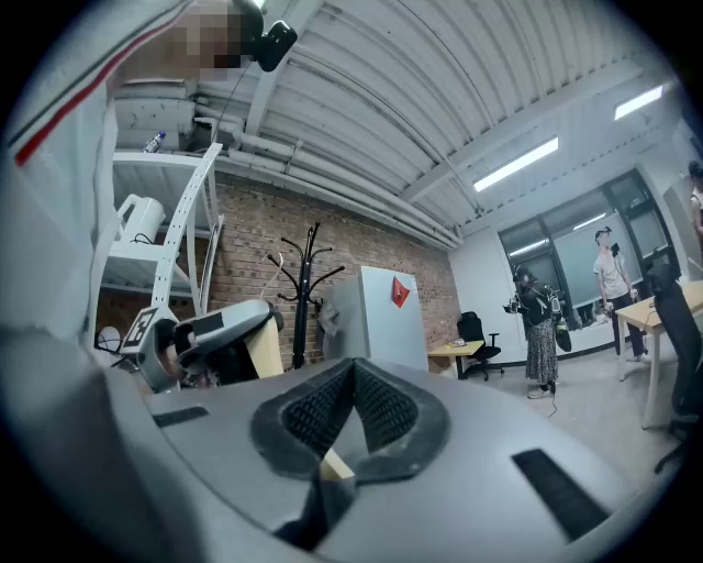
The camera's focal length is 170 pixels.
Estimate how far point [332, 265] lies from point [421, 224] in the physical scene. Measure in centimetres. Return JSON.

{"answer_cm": 166.1}

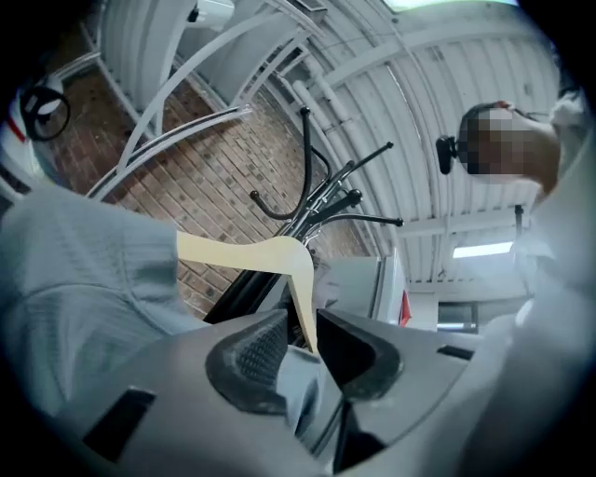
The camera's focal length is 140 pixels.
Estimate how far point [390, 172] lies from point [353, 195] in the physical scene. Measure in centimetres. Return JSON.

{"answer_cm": 180.3}

